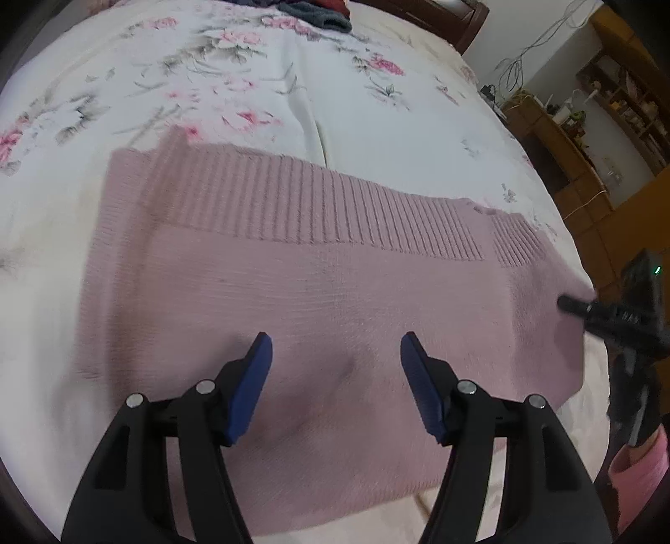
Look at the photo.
Which lies at a shorter distance from the camera: the spot at pixel x=119, y=336 or the floral bedspread at x=260, y=96?
Answer: spot at pixel x=119, y=336
Estimate the camera's range to the pink knit sweater at x=327, y=285. I need it in centimetres. Just the number.
Answer: 17.4
How far is the spot at pixel x=355, y=108 from me, looking through this camera? I need it in centimetres. Just the number.
Answer: 29.4
Straight-line distance, the pink knit sweater at x=327, y=285 to the floral bedspread at x=260, y=96? I need it in centimetres. Just the number.
Answer: 23.4
Checking: how far is the spot at pixel x=226, y=106 from my camera right now? I need it in centimetres. Just the number.
Answer: 20.8
What's the spatial distance between the spot at pixel x=529, y=180 and the spot at pixel x=506, y=330? I need it in centimetres. Just the number.
Answer: 52.4
Is the spot at pixel x=489, y=329 or the spot at pixel x=529, y=180 the nearer one?
Answer: spot at pixel x=489, y=329
Looking at this photo, what's the depth of the spot at pixel x=380, y=364? I need it in centimetres. Just the number.
Answer: 16.3
